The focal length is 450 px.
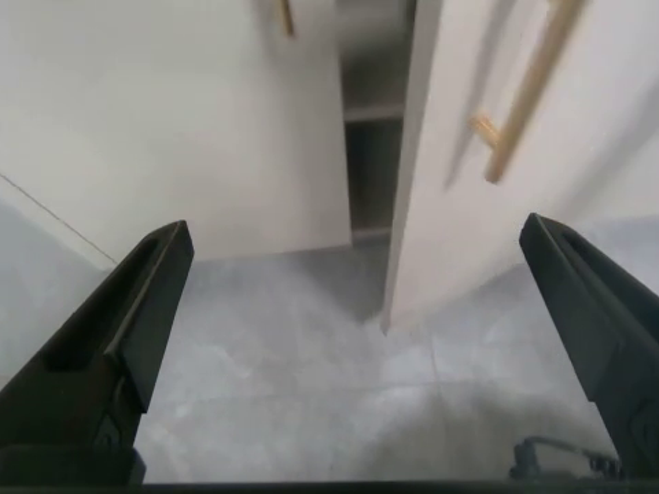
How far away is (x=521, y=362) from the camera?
0.759 metres

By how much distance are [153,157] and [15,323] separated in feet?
0.907

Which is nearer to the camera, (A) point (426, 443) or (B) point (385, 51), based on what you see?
(B) point (385, 51)

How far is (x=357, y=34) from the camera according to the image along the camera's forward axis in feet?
1.248

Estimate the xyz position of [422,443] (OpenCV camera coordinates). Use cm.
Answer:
(14.8, 31.7, 71.0)

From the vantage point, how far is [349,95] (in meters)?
0.444

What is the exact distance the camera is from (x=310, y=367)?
77.1cm

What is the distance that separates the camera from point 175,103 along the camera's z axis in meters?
0.428

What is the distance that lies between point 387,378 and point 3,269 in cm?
57.9

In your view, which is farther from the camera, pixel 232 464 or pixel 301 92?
pixel 232 464

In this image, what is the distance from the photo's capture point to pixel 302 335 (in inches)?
31.31

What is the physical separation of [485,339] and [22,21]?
0.755 meters

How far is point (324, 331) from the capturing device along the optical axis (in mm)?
798

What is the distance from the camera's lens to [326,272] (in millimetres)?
847

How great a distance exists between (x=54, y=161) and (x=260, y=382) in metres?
0.468

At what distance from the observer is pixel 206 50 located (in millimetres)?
378

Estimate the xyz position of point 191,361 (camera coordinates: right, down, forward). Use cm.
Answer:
(-24.4, 20.2, 77.9)

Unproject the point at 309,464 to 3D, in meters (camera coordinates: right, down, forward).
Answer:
(-0.032, 0.348, 0.705)

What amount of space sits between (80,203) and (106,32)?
0.899ft

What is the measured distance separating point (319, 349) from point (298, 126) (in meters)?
0.436

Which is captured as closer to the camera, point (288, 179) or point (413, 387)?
point (288, 179)

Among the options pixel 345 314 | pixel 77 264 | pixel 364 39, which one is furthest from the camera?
pixel 345 314

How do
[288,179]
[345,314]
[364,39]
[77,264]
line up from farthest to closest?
[345,314], [77,264], [288,179], [364,39]
